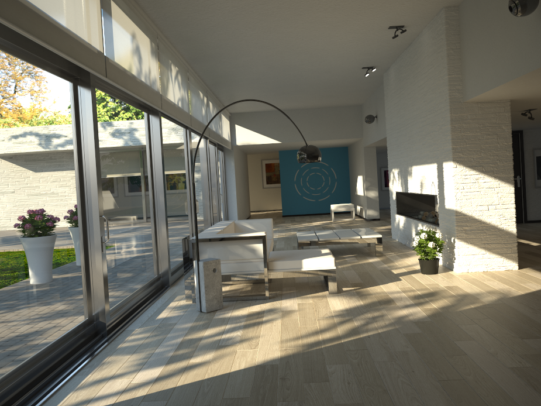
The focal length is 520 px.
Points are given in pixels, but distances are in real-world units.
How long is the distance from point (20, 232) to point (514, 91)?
473 centimetres

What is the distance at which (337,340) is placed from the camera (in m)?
3.76

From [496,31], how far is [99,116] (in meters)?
3.74

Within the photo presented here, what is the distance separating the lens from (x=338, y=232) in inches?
326

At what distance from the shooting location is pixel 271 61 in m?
8.02

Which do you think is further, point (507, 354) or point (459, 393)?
point (507, 354)

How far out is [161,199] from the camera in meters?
6.10

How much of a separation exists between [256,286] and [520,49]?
3.54 metres

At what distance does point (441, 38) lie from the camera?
602 centimetres

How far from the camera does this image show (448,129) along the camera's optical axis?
598 cm

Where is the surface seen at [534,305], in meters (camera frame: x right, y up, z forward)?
(2.24, -0.86, 4.40)

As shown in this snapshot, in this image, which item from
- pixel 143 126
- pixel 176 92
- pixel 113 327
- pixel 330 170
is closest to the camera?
pixel 113 327

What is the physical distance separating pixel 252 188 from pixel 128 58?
1619 centimetres

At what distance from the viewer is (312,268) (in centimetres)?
526

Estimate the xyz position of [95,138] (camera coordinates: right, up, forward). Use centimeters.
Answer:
(-143, 52, 423)

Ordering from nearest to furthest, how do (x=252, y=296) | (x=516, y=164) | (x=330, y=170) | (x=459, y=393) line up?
(x=459, y=393) < (x=252, y=296) < (x=516, y=164) < (x=330, y=170)

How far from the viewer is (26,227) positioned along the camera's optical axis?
3312mm

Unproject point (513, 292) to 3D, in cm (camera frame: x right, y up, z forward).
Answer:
(229, -84, 490)

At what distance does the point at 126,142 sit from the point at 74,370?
95.0 inches

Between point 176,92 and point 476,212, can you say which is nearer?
point 476,212

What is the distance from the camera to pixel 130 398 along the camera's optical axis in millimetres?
2939

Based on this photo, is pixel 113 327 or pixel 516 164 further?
pixel 516 164

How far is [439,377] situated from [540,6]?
2976mm
